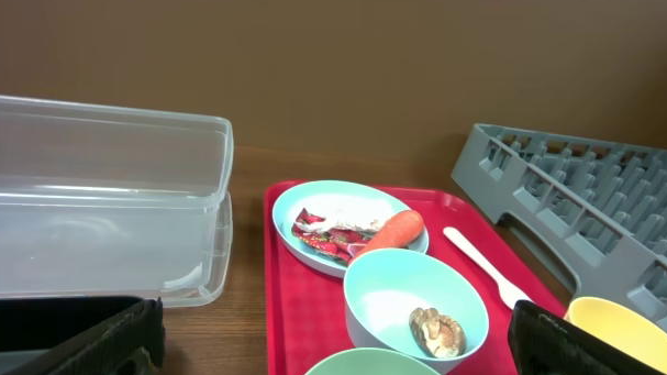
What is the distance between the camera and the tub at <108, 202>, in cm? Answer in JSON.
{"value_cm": 39.5}
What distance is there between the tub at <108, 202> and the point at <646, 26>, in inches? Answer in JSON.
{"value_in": 33.9}
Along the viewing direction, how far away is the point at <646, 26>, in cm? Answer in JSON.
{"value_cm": 59.8}
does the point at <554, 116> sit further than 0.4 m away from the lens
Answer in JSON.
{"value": true}
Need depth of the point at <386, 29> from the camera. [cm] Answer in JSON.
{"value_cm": 54.5}
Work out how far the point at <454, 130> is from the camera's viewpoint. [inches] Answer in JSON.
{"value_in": 25.6}
